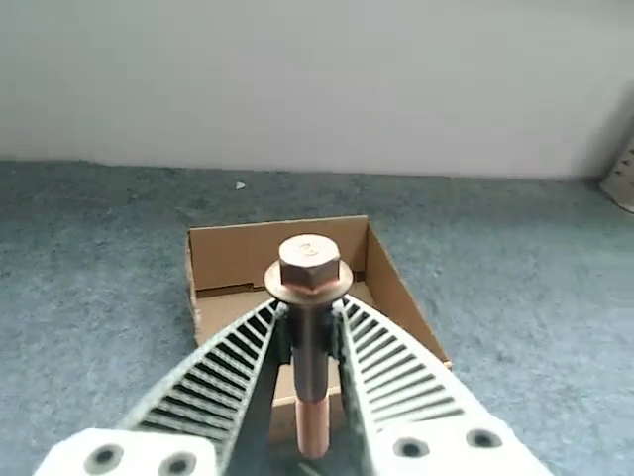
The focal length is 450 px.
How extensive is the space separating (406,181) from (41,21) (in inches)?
15.69

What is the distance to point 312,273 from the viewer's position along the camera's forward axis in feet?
0.344

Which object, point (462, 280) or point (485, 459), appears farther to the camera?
point (462, 280)

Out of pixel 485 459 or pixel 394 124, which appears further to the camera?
pixel 394 124

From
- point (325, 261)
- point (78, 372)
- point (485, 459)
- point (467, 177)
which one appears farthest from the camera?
point (467, 177)

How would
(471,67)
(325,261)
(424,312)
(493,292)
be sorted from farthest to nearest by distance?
(471,67)
(493,292)
(424,312)
(325,261)

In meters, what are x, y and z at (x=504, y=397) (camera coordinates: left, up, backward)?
(-0.139, -0.119, -0.333)

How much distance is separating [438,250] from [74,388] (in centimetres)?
33.3

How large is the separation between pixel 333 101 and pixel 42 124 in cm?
28.8

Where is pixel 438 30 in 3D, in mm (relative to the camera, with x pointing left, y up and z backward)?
(-122, 206, -449)

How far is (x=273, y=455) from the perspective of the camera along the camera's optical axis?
0.273m

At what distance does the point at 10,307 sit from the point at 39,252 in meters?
0.058

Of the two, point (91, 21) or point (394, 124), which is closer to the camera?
point (91, 21)

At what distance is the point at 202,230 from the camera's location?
336mm

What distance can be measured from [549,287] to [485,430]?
0.415 m

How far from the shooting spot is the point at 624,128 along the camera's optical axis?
58.2 cm

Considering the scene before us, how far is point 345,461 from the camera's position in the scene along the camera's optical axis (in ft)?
0.908

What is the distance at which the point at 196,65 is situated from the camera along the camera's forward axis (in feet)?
1.398

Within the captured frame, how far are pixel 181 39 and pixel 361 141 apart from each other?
215mm

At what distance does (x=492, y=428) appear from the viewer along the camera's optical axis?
74 mm

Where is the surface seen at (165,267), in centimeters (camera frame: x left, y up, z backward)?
(12.6, -2.5, -37.4)

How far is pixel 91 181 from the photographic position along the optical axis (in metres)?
0.442

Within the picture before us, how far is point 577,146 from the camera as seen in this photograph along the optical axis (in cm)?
58.5
